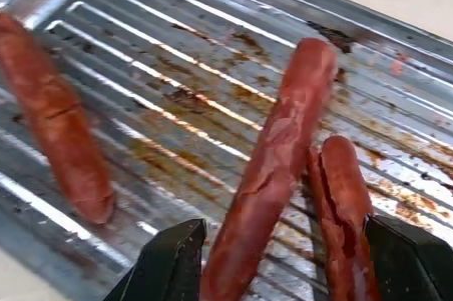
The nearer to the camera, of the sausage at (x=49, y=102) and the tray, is the sausage.
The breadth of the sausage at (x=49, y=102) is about 21 mm.
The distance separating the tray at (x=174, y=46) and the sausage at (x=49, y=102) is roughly 63 mm.
